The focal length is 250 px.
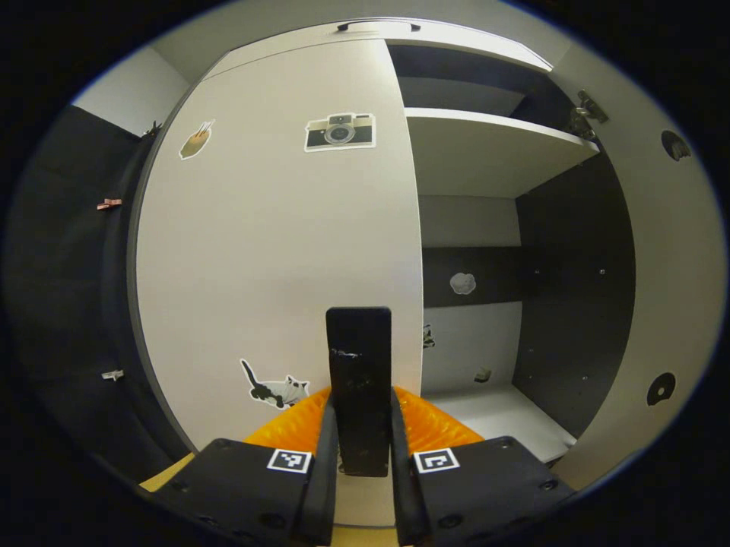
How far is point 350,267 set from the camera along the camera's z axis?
0.147 metres

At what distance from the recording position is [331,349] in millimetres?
115

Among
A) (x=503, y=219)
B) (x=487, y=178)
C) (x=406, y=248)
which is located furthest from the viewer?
(x=503, y=219)

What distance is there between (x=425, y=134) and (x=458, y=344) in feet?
1.368

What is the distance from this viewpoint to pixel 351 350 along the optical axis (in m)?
0.114

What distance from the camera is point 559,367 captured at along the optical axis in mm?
266

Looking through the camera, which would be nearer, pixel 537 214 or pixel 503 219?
pixel 537 214

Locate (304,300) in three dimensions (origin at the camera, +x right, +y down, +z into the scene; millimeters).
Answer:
(-38, 19, 150)

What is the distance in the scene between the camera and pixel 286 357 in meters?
0.153

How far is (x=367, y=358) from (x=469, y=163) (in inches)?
12.12

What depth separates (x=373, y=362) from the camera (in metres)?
0.114

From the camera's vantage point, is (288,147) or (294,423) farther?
(288,147)

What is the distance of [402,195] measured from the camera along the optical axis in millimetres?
144

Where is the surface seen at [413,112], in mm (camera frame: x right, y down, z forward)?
(46, -173, 180)

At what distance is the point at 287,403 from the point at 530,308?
44.5 cm

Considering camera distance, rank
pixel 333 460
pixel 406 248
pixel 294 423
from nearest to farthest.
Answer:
1. pixel 333 460
2. pixel 294 423
3. pixel 406 248

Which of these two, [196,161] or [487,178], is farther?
[487,178]

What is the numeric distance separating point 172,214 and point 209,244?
0.060 m

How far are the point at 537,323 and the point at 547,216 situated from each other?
215 mm

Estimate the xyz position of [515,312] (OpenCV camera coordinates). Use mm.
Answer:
(310, 90, 428)

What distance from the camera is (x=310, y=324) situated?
0.150 meters

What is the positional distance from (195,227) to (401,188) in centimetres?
15.8

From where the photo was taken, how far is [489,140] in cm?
20.8
